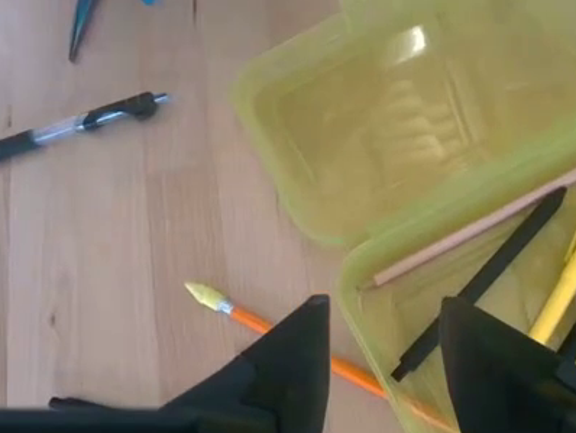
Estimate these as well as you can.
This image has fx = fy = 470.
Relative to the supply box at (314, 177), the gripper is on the right.
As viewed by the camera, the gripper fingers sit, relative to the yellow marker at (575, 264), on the left.
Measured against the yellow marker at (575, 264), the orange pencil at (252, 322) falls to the left in the image.
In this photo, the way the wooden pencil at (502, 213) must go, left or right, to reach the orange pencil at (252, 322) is left.
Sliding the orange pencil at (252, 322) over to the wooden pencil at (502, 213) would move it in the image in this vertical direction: up.
